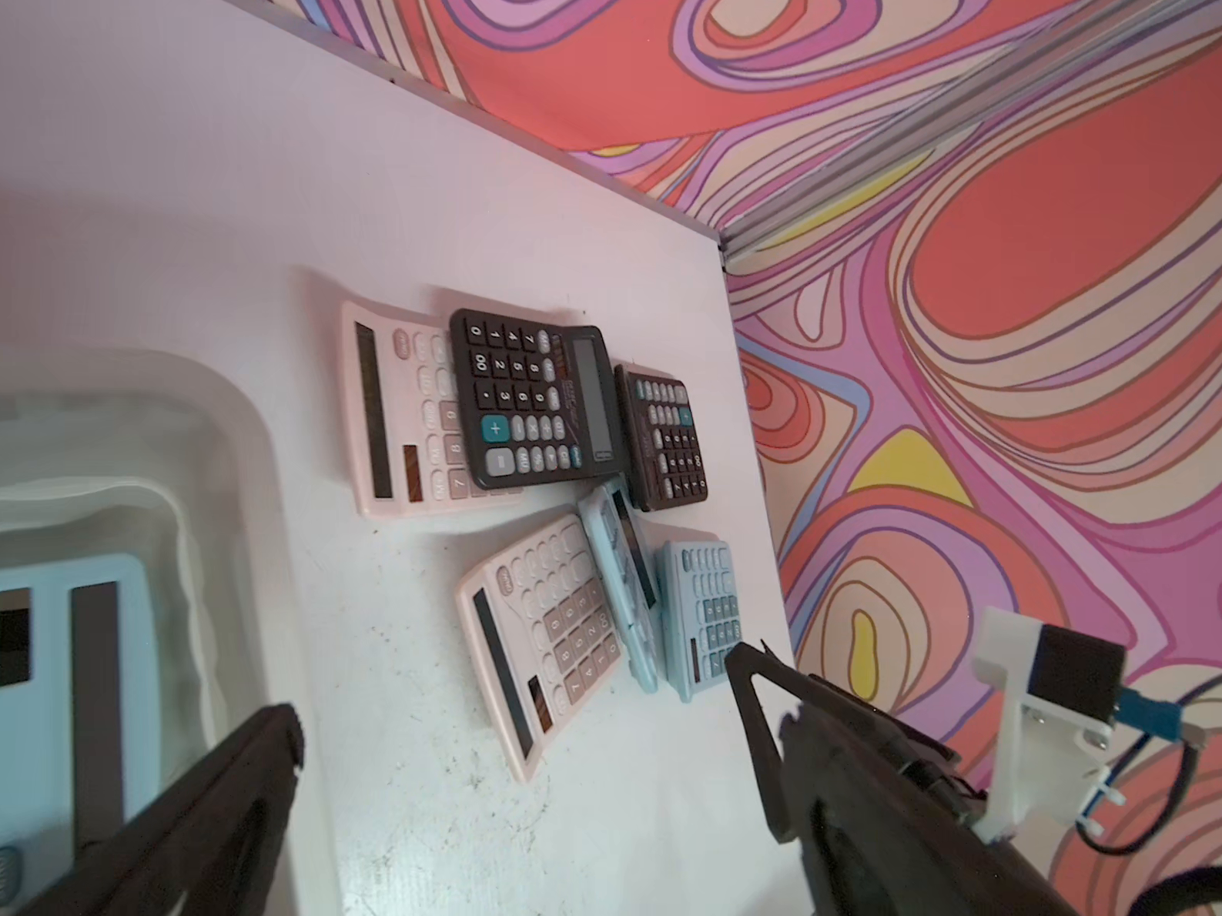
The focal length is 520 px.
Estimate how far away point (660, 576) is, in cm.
46.0
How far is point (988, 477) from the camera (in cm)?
51.0
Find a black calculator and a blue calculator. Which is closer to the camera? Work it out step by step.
Black calculator: pixel (535, 379), depth: about 38.9 cm
Blue calculator: pixel (699, 593), depth: about 46.5 cm
Depths: 38.9 < 46.5
Closer to the camera: black calculator
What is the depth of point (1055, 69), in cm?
47.8
